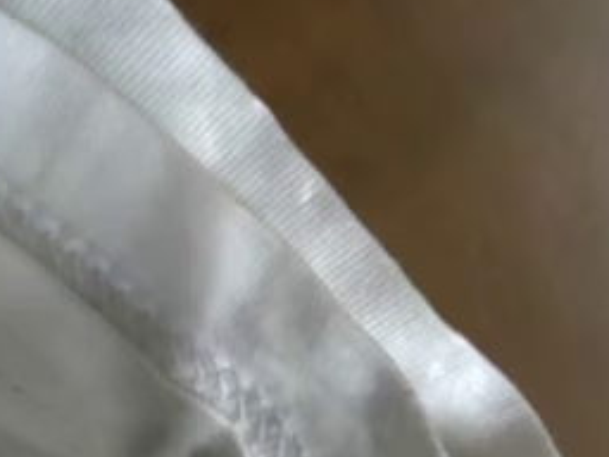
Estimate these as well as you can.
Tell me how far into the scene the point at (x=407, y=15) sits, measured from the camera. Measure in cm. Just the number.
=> 6.7
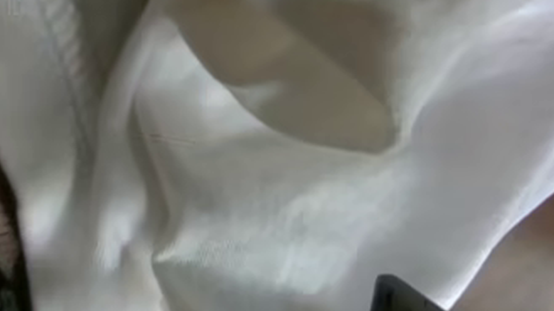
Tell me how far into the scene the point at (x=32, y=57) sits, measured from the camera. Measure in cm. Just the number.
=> 7.3
